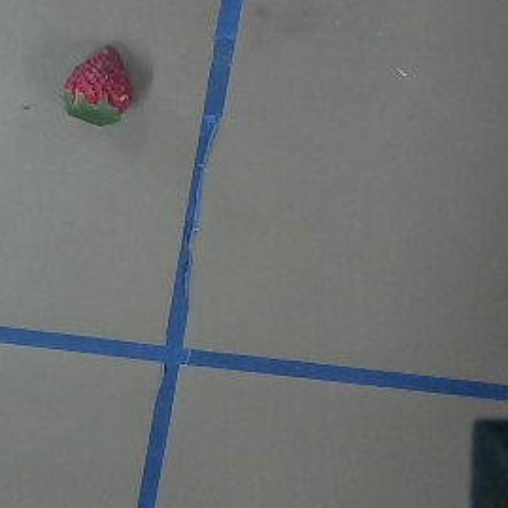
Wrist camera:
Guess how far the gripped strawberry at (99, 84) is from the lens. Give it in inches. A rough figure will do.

Roughly 16in.

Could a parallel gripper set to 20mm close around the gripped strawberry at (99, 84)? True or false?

False

